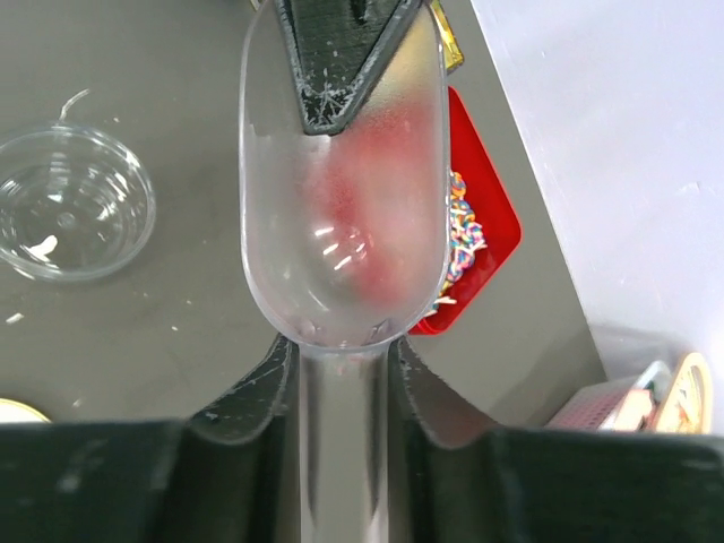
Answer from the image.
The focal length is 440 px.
The distance from the camera to the surface at [471, 84] is 55 centimeters.
The distance separating the surface at [296, 346] and the surface at [218, 480] is roughly 7 centimeters.
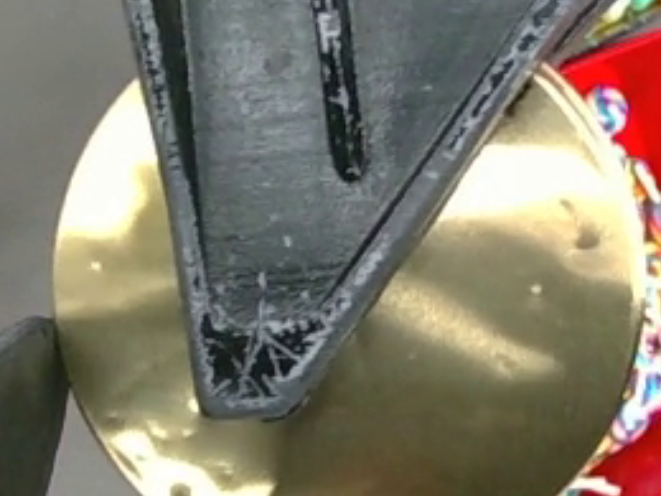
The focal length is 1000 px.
The distance from the camera to the surface at [237, 141] is 13 centimeters.
The distance separating the surface at [6, 423] and the surface at [237, 141] is roughly 5 centimeters.
